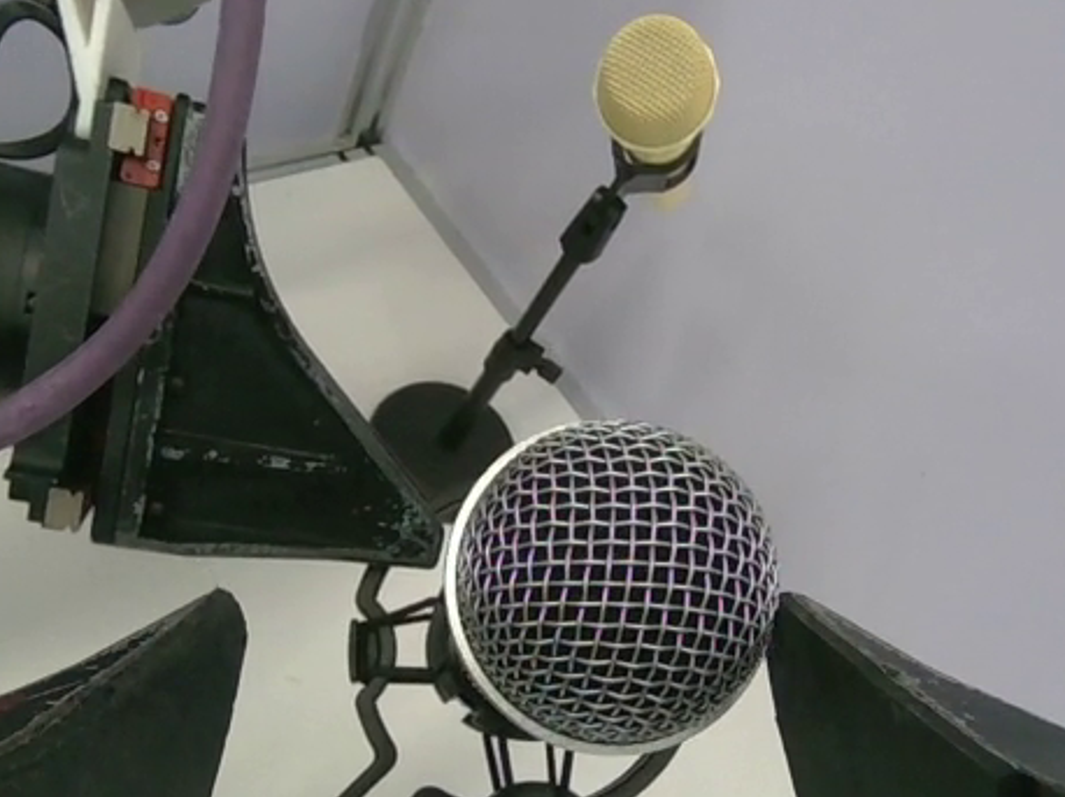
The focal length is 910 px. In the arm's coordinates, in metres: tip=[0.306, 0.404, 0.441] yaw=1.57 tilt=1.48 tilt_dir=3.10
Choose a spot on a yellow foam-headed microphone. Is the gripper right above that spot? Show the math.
Yellow foam-headed microphone: at (656, 82)
Where the gripper would land: (505, 612)
Error right in the image ≈ 0.073 m
Error up in the image ≈ 0.252 m
Image right, in the arm's axes = (cos(yaw), sin(yaw)) = (cos(1.57), sin(1.57)) = (0.001, 1.000)
Image up, in the arm's axes = (-sin(yaw), cos(yaw)) = (-1.000, 0.001)
Move = error right × image right + error up × image up = 0.073 × (0.001, 1.000) + 0.252 × (-1.000, 0.001) = (-0.252, 0.073) m
Goal = tip + move = (0.306, 0.404) + (-0.252, 0.073) = (0.054, 0.477) m
Length of the move = √((-0.252)² + 0.073²) = 0.262 m
Lined up (within 0.02 m)? 0.262 ≥ 0.02, so no
